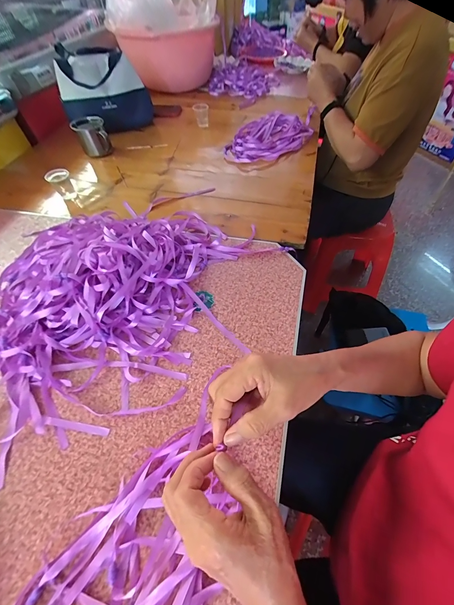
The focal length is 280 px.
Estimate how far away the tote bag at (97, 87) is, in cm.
88.5
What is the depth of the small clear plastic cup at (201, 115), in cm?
96.2
